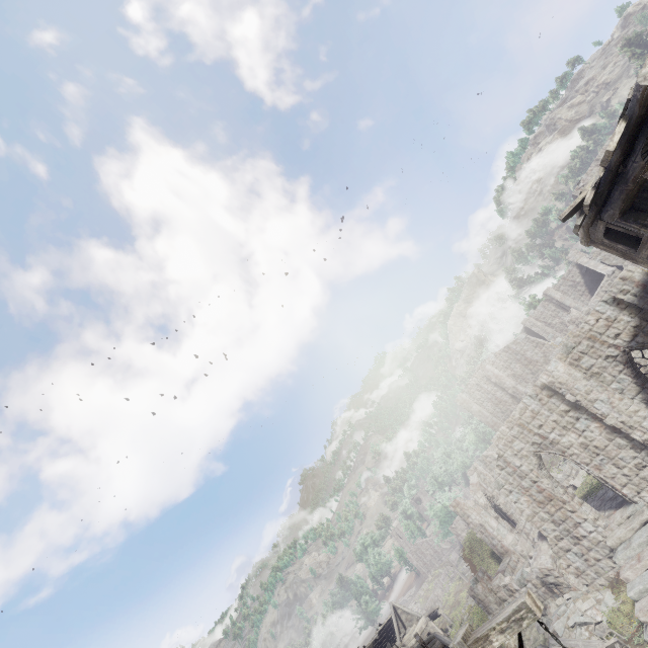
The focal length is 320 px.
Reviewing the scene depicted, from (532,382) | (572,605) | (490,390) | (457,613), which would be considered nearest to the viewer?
(572,605)

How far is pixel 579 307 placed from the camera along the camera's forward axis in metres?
38.0

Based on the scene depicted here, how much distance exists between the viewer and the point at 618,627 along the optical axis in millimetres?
13344

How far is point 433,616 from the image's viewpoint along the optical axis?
132 feet

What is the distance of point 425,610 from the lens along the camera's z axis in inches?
2041

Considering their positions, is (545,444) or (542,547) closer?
(545,444)

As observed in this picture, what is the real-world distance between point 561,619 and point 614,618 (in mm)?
3046

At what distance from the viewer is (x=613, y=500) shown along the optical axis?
1728 centimetres

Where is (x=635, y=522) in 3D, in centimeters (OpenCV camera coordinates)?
(1363, 871, 1418)

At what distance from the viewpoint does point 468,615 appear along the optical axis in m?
29.5

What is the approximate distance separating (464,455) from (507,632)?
8040 centimetres

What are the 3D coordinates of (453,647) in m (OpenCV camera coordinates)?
(1.73, 4.34, 4.35)

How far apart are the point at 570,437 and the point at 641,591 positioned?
19.4 ft

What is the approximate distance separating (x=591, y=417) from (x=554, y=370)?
2.66 meters

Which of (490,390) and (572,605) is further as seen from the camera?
(490,390)

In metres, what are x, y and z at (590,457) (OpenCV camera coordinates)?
(12.86, 6.42, 15.62)

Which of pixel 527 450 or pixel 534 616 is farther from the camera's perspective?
pixel 527 450

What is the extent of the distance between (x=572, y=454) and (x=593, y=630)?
22.7ft

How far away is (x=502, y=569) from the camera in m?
21.8

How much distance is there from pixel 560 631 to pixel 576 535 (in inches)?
178

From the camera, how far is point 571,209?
9.19 meters

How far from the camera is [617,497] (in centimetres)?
1711

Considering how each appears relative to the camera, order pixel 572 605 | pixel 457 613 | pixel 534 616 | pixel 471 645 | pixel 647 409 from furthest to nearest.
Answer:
1. pixel 457 613
2. pixel 572 605
3. pixel 647 409
4. pixel 471 645
5. pixel 534 616
